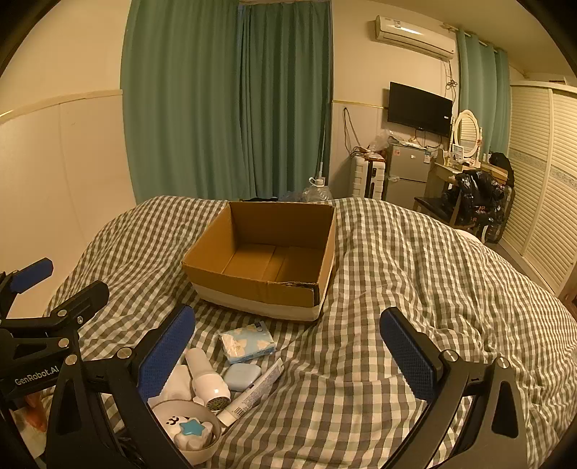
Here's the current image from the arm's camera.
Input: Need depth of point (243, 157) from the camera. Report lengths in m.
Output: Approx. 2.174 meters.
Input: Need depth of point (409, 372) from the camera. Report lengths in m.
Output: Approx. 0.069 meters.
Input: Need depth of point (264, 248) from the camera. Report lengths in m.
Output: Approx. 0.480 meters.
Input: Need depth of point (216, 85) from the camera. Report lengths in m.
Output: Approx. 1.394 meters.
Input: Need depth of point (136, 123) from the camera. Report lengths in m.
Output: Approx. 0.778 meters.
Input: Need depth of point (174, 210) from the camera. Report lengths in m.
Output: Approx. 0.506 meters.
